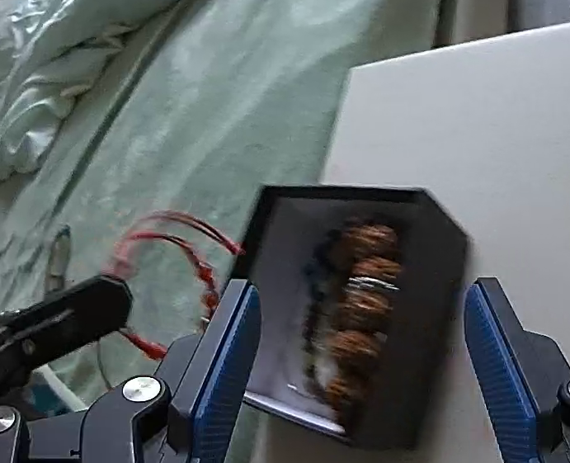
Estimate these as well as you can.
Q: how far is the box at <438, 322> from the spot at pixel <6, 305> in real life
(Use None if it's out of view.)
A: 25.6 in.
